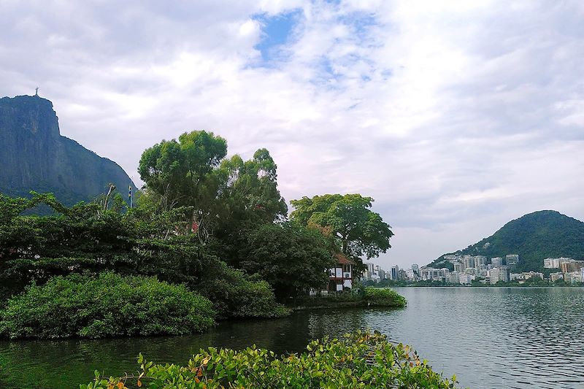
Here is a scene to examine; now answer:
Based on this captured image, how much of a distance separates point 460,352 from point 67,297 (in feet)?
47.1

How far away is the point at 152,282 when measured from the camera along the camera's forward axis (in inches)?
794

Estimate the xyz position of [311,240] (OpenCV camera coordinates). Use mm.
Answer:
(1364, 3242, 32719)

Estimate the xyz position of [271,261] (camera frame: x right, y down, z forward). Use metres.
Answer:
(-1.30, 4.37, 30.17)

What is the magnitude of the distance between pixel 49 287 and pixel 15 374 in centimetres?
739

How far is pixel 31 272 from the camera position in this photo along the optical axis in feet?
64.8

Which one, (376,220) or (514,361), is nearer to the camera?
(514,361)

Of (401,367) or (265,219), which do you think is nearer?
(401,367)

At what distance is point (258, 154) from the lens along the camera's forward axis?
1593 inches

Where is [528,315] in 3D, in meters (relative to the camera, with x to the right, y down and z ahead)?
(14.85, 7.62, 29.19)

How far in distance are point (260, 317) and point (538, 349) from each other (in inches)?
580

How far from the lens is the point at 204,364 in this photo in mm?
3445

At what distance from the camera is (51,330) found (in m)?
17.2

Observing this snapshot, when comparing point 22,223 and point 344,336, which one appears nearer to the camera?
point 344,336

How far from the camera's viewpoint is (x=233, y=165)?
1404 inches

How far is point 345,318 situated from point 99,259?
13747 millimetres

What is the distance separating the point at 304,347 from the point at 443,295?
55335mm

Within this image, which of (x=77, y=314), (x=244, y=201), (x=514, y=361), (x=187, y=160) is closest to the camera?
(x=514, y=361)

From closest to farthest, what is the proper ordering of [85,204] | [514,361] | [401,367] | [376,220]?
[401,367] < [514,361] < [85,204] < [376,220]

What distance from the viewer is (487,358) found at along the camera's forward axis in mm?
14211

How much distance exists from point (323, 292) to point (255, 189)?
14.7m

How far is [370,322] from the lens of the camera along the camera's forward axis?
25.1 m

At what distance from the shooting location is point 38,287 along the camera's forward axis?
58.9 feet
